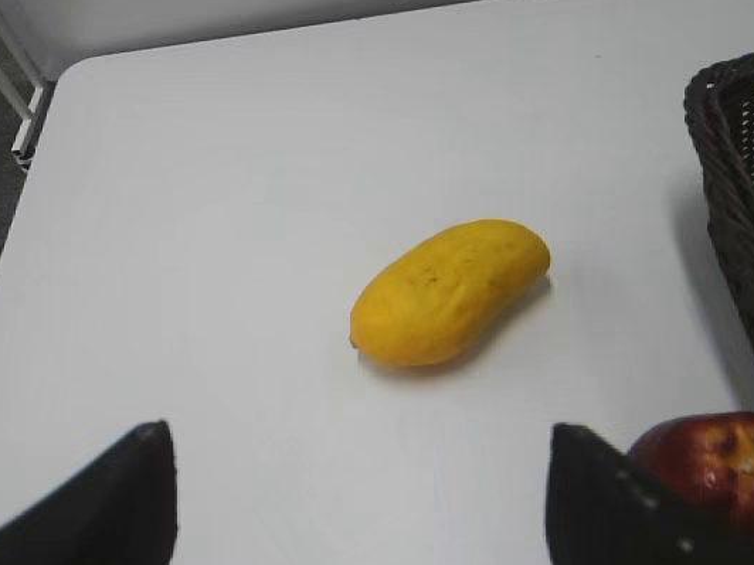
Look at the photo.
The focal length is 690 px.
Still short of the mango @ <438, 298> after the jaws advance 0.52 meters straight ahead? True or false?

false

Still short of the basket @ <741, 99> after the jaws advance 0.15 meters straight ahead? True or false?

true

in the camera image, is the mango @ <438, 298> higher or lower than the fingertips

higher

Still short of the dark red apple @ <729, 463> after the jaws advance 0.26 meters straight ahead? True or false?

false

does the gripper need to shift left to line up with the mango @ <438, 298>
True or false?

false

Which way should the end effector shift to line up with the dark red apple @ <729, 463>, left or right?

right

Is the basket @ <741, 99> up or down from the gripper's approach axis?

up

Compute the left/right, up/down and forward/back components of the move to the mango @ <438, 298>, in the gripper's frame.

right 45 millimeters, down 61 millimeters, forward 240 millimeters

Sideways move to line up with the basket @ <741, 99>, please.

right 202 millimeters

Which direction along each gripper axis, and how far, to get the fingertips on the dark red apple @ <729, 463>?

right 146 millimeters, down 88 millimeters, forward 132 millimeters

